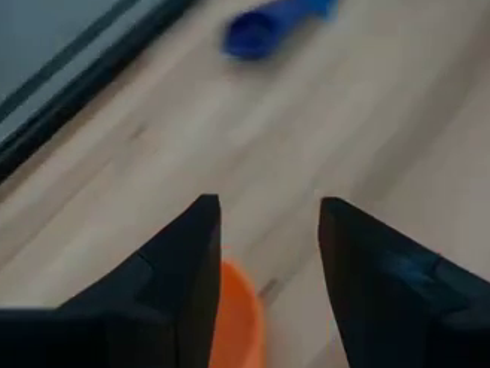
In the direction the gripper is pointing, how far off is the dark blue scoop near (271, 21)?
14.3 in
